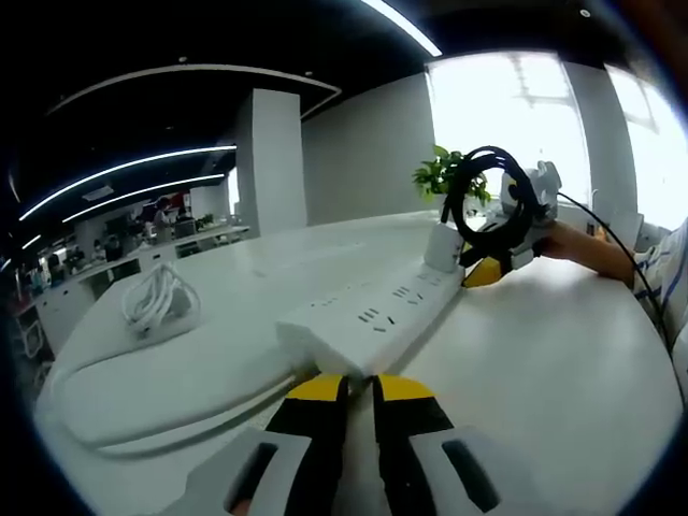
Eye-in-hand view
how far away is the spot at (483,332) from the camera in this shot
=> About 15.4cm
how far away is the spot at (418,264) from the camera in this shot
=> About 23.7cm
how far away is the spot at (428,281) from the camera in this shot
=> About 20.0cm
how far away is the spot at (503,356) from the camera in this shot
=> About 12.3cm
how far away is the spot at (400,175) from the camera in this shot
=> About 245.4cm
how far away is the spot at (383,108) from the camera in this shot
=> About 229.6cm
